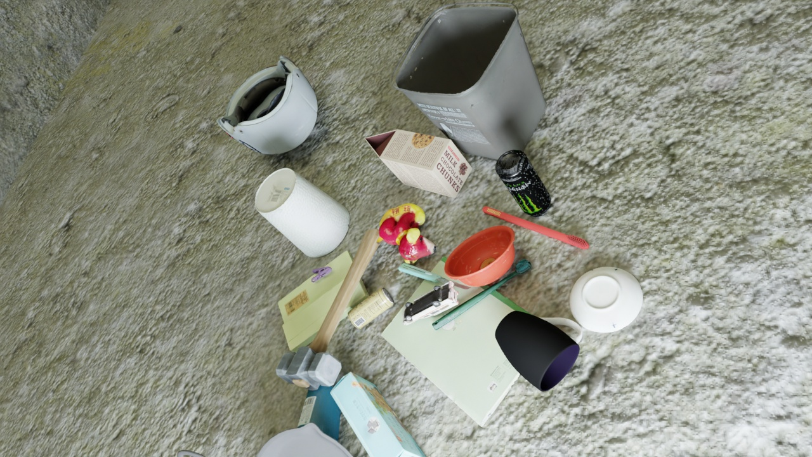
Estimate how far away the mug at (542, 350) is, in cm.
83.3
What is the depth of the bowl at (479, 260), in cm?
95.1
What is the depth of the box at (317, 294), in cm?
113.6
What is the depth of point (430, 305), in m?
0.953
